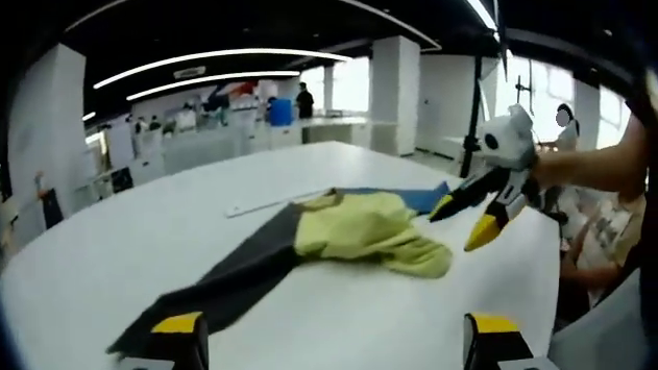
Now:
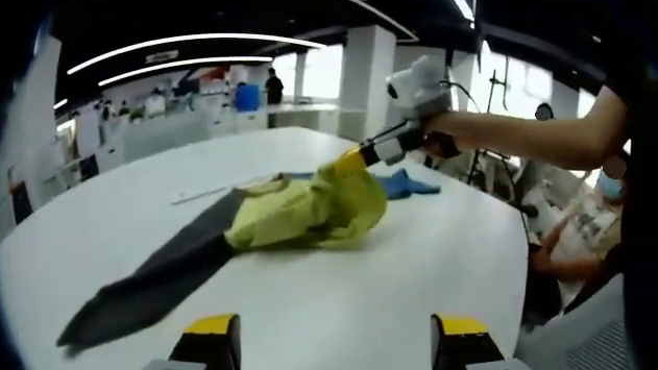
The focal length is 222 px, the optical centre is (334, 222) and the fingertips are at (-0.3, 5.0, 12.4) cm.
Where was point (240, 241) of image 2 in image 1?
[307, 252]
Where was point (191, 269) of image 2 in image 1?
[256, 279]
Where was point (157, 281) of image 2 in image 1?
[222, 290]
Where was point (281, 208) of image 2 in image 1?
[343, 222]
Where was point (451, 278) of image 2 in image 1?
[490, 285]
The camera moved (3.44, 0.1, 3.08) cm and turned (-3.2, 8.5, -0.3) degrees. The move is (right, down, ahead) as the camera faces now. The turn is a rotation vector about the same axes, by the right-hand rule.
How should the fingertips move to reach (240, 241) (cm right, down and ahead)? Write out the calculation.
Match in image 1: (307, 252)
Lens distortion: too large to triangulate
Depth ≈ 26.5 cm
Right of the camera ≈ -12.1 cm
Down from the camera ≈ 2.3 cm
Offset = (right, down, depth) - fingertips = (-12.1, 2.3, 26.5) - (-0.3, 5.0, 12.4) = (-11.8, -2.7, 14.1) cm
Between the fingers? no
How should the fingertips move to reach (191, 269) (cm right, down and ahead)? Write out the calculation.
Match in image 1: (256, 279)
Lens distortion: too large to triangulate
Depth ≈ 22.6 cm
Right of the camera ≈ -17.6 cm
Down from the camera ≈ 5.7 cm
Offset = (right, down, depth) - fingertips = (-17.6, 5.7, 22.6) - (-0.3, 5.0, 12.4) = (-17.3, 0.7, 10.2) cm
Between the fingers? no
